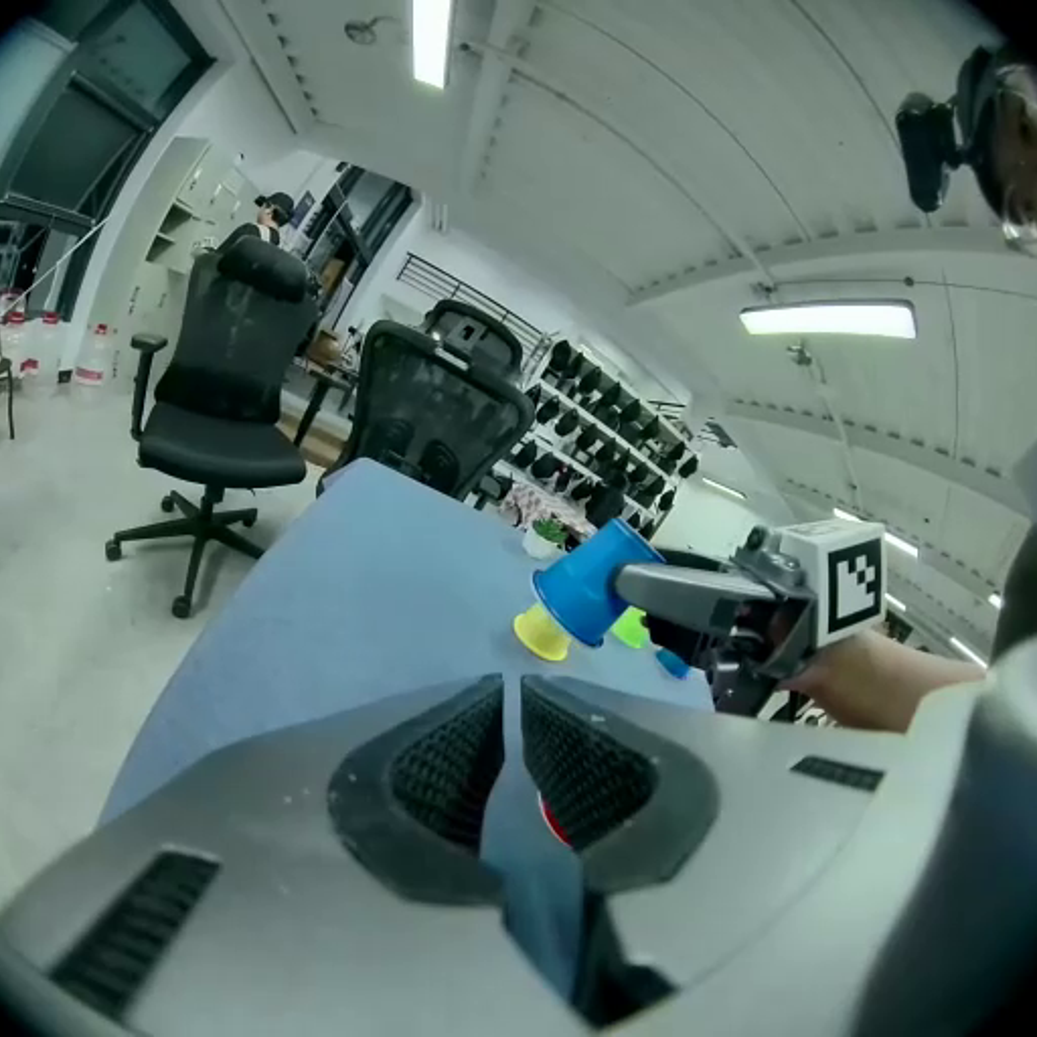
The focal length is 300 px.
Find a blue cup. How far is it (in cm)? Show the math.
Pixel: (576, 588)
Opposite edges: (555, 620), (639, 537)
Apparent span = √((639 - 555)² + (620 - 537)²) = 118 px
Actual span ≈ 7.5 cm
Depth = focal length × actual span / apparent span = 300 × 7.5 / 118 = 19.1 cm
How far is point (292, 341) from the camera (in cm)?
95.6
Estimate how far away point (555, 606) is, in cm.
19.2
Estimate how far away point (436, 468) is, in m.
0.922
